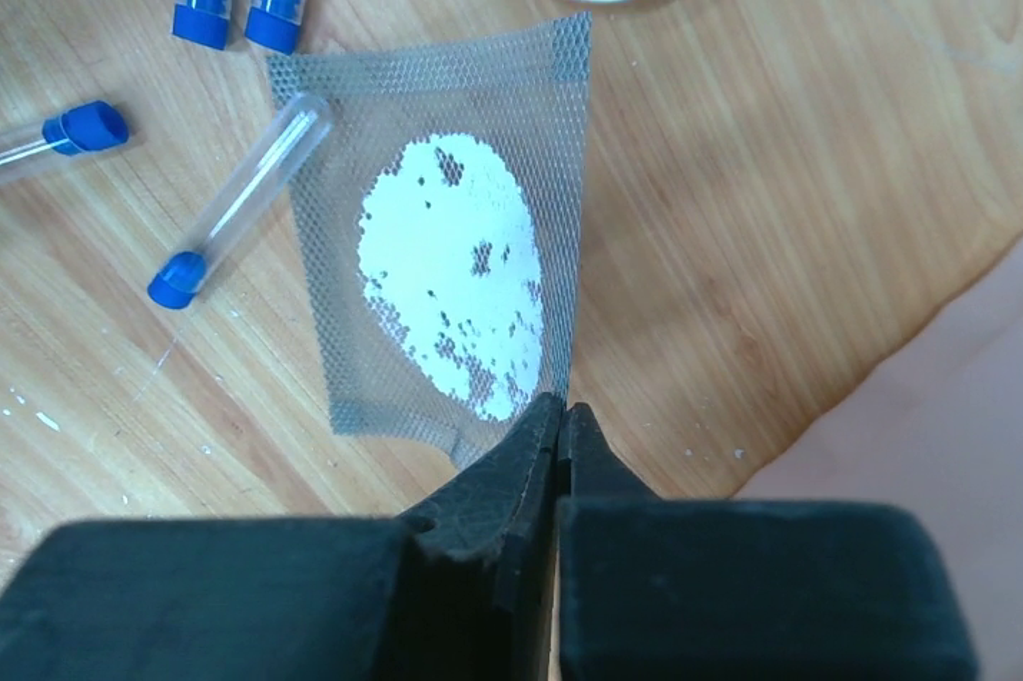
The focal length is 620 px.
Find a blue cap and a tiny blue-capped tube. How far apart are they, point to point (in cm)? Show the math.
Blue cap: at (173, 286), depth ≈ 19.2 cm
Tiny blue-capped tube: at (37, 145), depth ≈ 18.4 cm
Gap in the image plane ≈ 5.6 cm
Depth gap = 19.2 − 18.4 = 0.8 cm
Distance = √(gap in the image plane² + depth gap²) = √(5.6² + 0.8²) = 5.7 cm
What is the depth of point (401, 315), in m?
0.202
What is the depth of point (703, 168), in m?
0.195
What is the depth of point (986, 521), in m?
0.134
